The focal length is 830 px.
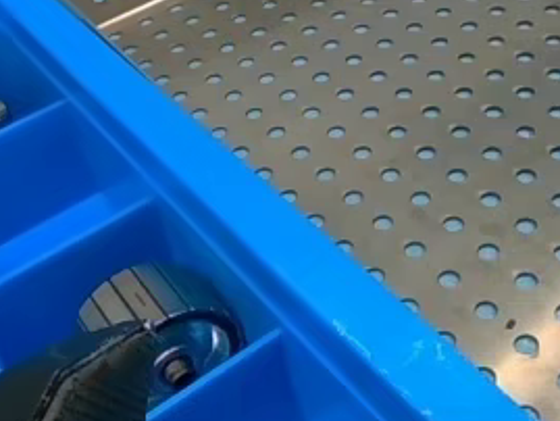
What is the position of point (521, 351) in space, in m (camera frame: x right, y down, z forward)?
(0.063, 0.037, 0.209)

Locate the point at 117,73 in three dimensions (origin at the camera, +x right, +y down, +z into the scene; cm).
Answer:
(-4.0, -3.4, 21.0)

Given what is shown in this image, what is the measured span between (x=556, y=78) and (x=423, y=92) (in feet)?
0.154

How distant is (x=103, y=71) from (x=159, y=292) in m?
0.060

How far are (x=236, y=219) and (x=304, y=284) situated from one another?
0.023 m

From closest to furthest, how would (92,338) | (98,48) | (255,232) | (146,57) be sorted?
1. (92,338)
2. (255,232)
3. (98,48)
4. (146,57)

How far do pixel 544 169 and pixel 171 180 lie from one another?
0.419 ft

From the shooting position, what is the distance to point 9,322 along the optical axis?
0.198m

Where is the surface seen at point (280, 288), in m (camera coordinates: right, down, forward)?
(0.000, 0.015, 0.154)

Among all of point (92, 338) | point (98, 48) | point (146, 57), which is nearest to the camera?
point (92, 338)

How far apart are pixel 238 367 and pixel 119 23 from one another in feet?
0.722

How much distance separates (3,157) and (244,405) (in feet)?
0.352

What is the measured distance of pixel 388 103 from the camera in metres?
0.286

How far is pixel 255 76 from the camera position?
0.307 meters

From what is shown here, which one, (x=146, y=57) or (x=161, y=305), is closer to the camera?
(x=161, y=305)

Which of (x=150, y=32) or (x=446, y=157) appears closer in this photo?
(x=446, y=157)

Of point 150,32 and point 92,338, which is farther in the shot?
point 150,32

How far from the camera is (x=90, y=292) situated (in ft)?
0.675

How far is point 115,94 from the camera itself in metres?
0.202

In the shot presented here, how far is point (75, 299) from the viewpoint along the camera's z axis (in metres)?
0.207

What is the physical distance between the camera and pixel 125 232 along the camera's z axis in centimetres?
20.5

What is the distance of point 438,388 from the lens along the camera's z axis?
128mm

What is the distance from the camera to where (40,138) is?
24.1cm
